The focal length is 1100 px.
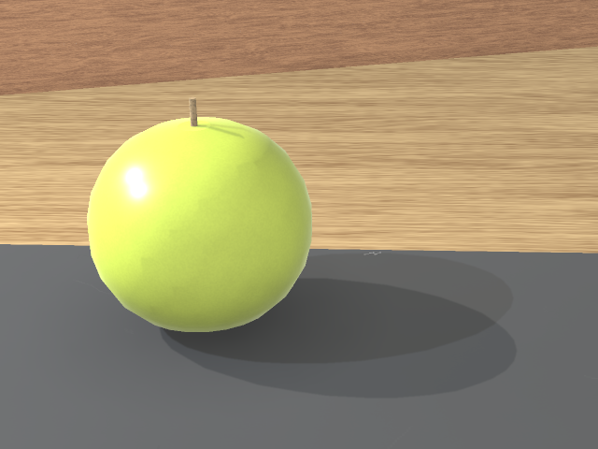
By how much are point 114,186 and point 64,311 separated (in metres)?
0.073

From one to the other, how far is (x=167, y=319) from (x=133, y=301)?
13 millimetres

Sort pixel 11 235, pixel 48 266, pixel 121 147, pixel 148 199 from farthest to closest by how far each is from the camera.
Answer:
pixel 11 235 > pixel 48 266 > pixel 121 147 > pixel 148 199

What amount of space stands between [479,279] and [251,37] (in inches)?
128.74

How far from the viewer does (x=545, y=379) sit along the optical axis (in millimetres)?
371

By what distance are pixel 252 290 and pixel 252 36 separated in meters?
3.327

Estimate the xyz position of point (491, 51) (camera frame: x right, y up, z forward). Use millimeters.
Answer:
(669, 601, 3829)

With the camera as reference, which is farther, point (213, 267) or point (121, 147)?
point (121, 147)

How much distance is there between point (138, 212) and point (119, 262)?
2.0 centimetres

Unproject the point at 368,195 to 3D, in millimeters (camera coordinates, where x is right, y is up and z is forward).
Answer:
(169, 69, 2672)

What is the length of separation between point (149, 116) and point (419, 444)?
9.933ft

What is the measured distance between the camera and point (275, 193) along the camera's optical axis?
377 millimetres

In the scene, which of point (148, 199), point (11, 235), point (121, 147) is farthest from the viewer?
point (11, 235)

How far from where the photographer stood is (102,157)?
2.977 meters

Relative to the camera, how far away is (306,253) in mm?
398

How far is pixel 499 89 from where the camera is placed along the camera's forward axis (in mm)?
3457

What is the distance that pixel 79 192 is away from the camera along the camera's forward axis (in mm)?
2748

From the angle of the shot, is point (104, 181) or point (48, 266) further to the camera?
point (48, 266)

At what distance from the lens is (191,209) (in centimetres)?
36.4

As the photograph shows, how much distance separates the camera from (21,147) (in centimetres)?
307.4

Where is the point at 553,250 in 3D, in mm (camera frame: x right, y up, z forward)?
(547, -55, 2360)

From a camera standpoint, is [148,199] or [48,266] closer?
[148,199]

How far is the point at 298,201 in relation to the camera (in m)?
0.386
